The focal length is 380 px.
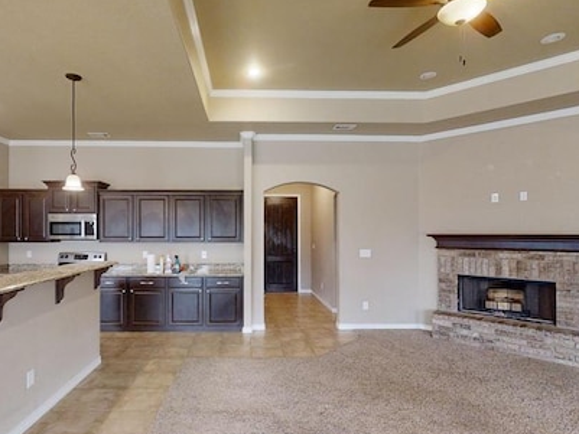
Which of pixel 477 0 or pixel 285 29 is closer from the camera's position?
pixel 477 0

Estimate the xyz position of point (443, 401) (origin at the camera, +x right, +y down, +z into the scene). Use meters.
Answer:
(1.29, 1.58, 3.31)

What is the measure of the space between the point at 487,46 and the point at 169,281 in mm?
4664

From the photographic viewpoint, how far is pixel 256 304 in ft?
18.2

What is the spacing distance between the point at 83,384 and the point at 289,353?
224cm

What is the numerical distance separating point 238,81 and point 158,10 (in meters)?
2.15

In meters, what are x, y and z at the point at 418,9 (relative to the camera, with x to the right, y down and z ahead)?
(1.02, -1.69, 3.27)

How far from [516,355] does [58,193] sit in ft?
20.9

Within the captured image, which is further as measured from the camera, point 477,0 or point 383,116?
point 383,116

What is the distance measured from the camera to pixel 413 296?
5805mm

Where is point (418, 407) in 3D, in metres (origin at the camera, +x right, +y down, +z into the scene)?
(1.04, 1.57, 3.18)

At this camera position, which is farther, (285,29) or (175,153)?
(175,153)

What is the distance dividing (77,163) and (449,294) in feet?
19.0

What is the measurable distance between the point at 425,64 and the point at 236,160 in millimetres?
2942

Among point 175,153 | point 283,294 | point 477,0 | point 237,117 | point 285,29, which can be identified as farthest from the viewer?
point 283,294

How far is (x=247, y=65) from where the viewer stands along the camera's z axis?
13.6ft

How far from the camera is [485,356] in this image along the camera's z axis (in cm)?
454

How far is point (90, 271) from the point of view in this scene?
3.63m

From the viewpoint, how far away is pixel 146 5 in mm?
2371

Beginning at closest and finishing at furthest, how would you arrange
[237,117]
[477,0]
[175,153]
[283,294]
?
[477,0] → [237,117] → [175,153] → [283,294]

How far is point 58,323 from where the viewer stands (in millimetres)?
3033

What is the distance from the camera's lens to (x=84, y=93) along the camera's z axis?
12.4ft

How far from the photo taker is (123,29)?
264 cm
